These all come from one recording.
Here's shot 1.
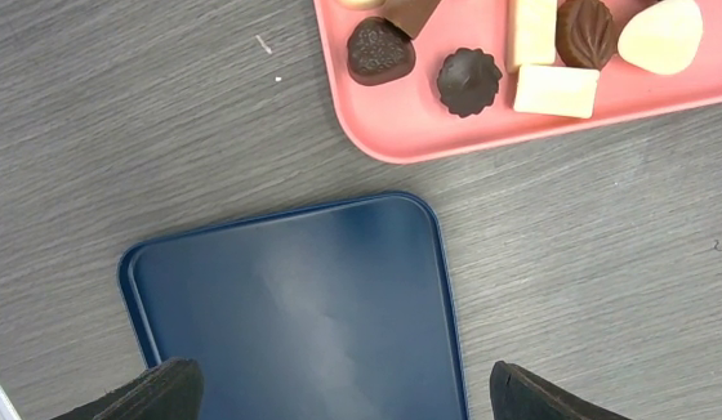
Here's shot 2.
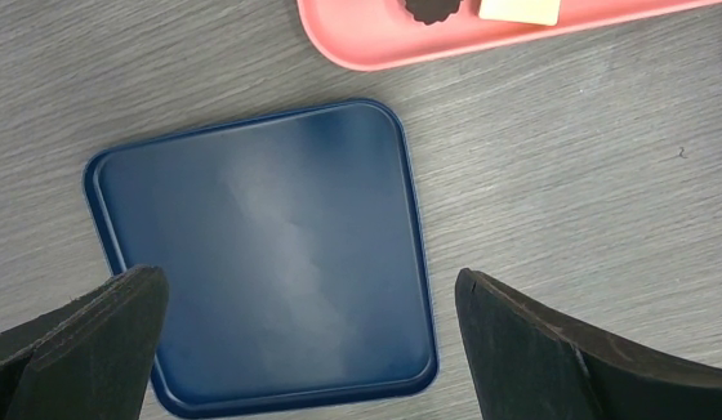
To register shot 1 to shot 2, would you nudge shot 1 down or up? Up.
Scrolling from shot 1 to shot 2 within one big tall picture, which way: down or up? Down.
